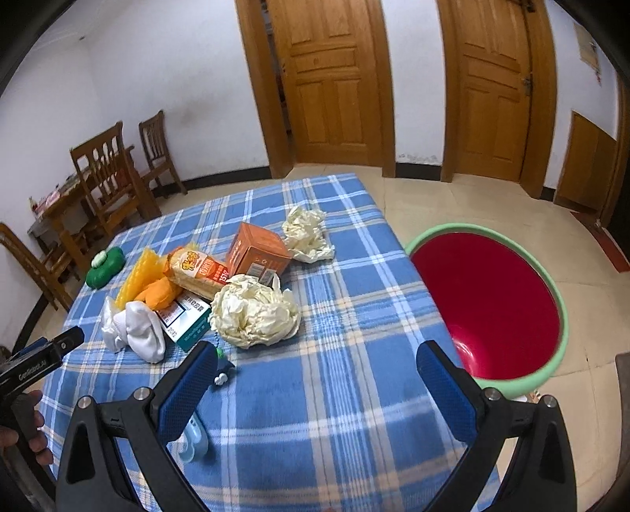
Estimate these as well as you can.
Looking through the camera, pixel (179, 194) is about two hundred thirteen centimetres away.
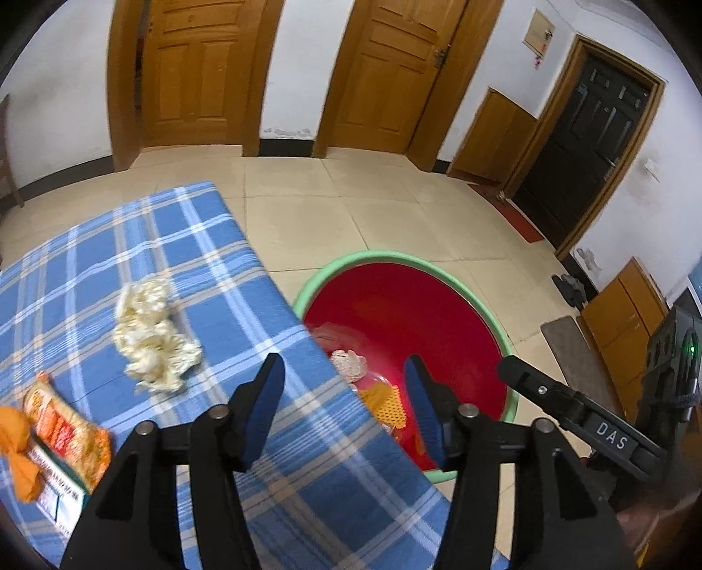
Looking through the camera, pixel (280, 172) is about one hundred forty centimetres away.
